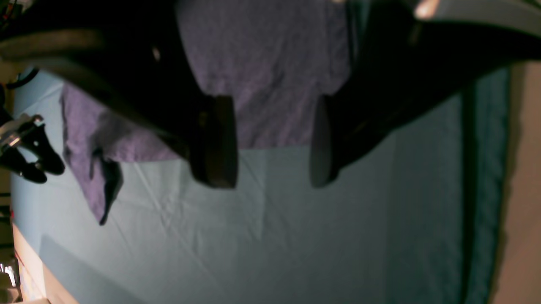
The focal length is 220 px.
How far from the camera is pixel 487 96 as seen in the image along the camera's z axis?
0.449 ft

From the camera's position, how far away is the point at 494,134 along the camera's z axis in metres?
0.135

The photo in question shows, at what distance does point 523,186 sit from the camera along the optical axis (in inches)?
4.98

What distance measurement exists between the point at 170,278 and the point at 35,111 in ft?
2.697

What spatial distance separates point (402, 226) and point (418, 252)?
18 millimetres

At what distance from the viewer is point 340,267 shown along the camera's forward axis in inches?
7.15

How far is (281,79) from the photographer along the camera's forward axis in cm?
21.9

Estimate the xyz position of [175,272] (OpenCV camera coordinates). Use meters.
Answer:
(-0.123, 0.158, 0.296)

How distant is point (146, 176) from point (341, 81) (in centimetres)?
31.4

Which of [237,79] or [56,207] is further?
[56,207]

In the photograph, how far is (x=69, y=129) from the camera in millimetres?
530

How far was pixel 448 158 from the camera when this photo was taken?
0.147 m

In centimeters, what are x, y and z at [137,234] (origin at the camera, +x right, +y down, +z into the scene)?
(-20.2, 12.8, 34.9)

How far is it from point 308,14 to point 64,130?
0.634 metres

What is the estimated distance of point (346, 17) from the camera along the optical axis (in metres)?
0.186

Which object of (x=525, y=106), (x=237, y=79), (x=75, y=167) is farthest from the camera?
(x=75, y=167)

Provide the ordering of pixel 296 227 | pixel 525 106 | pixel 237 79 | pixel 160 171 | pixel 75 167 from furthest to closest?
pixel 75 167, pixel 160 171, pixel 237 79, pixel 296 227, pixel 525 106

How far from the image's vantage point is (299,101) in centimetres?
20.6

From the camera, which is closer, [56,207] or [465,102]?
[465,102]

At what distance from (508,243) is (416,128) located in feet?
0.278

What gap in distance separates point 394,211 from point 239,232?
0.508 feet

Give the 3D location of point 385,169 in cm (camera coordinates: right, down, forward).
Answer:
(8.7, 1.4, 16.6)

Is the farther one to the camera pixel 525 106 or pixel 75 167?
pixel 75 167
